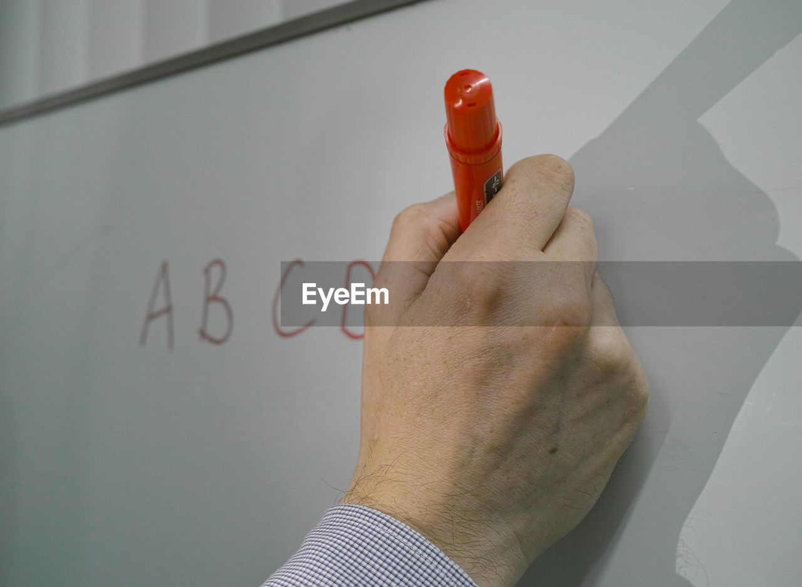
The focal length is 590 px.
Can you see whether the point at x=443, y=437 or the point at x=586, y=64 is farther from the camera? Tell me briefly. The more distant is the point at x=586, y=64.
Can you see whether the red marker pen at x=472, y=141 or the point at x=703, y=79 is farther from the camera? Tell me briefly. The more distant is the point at x=703, y=79.
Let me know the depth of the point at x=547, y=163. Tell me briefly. 8.6 inches.
